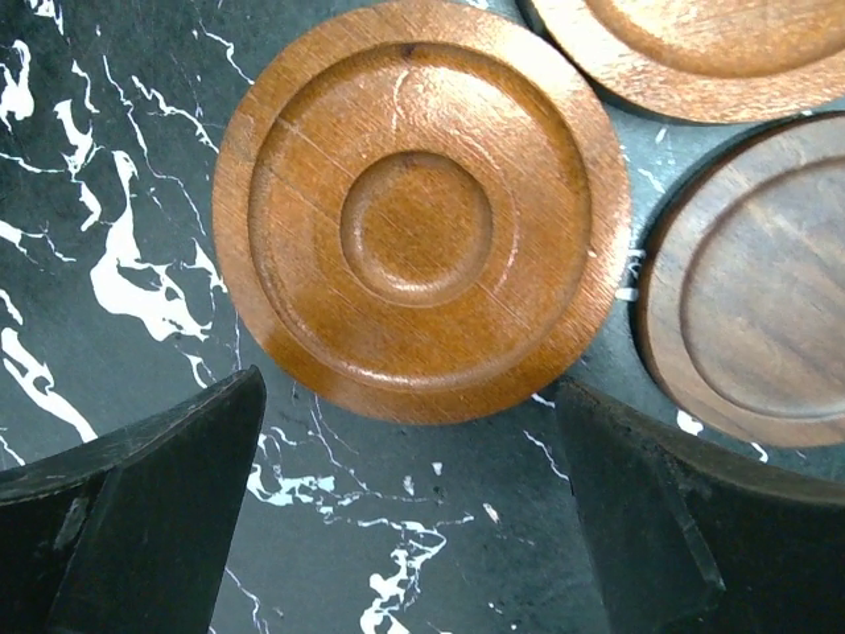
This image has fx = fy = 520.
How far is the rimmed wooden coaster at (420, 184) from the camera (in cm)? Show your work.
Real size ≈ 10.5 cm
Edges: (214, 211), (627, 211)
Size in pixels = 627 - 214 = 413 px
Distance = focal length * real size / size in pixels = 520 * 10.5 / 413 = 13.2 cm
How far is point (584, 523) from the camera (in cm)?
12.3
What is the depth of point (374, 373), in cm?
14.6
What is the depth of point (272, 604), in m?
0.192
